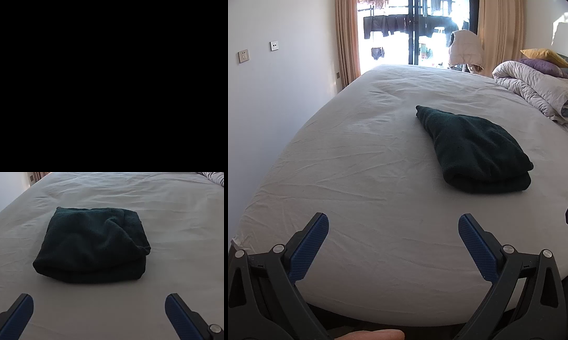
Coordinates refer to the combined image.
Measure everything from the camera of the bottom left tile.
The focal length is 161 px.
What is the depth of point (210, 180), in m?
0.896
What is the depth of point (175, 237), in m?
0.401
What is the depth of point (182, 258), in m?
0.337
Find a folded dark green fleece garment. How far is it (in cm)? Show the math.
Position in the image: (91, 244)
Opposite edges: (41, 245), (150, 246)
Apparent size = √((150 - 41)² + (246 - 245)²) = 109 px
Physical size ≈ 26.0 cm
Depth = focal length · physical size / apparent size = 161 · 26.0 / 109 = 38.4 cm
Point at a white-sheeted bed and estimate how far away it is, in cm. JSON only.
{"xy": [189, 275], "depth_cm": 29.6}
